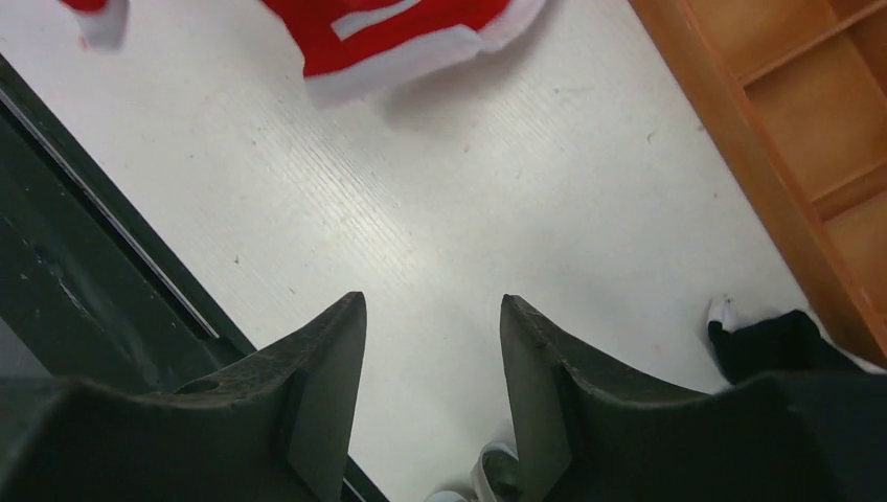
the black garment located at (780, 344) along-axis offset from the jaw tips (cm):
4.1
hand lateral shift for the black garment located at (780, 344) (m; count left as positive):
-0.198
